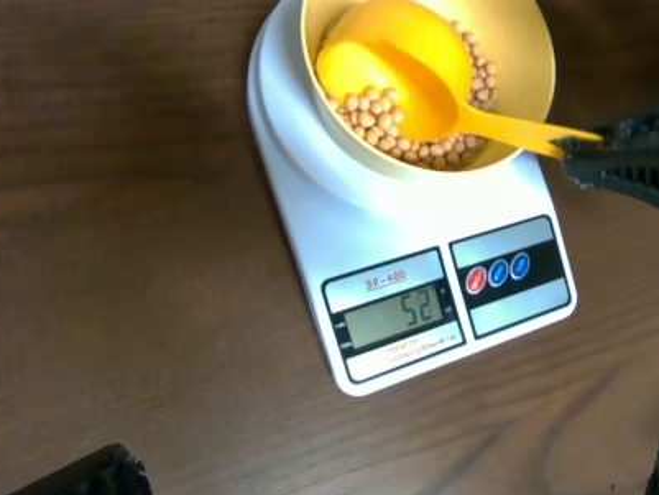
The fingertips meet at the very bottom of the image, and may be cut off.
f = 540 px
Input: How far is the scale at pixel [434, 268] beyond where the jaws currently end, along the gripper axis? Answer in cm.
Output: 19.2
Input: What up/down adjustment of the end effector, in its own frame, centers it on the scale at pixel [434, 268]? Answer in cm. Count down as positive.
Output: 4.0
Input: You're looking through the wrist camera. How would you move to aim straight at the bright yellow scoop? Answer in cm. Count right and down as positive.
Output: (-0.3, -6.8)
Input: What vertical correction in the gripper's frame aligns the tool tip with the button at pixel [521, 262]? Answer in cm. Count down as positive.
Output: 4.4
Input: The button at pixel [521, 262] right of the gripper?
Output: yes
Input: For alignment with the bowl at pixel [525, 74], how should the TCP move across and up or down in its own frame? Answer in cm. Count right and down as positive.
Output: (6.2, -5.5)
